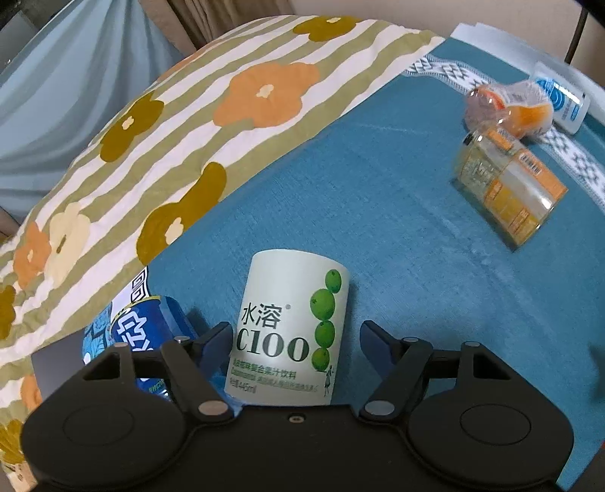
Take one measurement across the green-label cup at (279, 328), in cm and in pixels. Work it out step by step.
Real size ≈ 5.6 cm
Edge pixels: (238, 322), (341, 338)
Size in the image = sqrt((341 - 238)^2 + (338 - 322)^2) = 104 px
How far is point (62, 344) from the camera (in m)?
0.42
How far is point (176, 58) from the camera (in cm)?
98.1
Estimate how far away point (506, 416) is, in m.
0.05
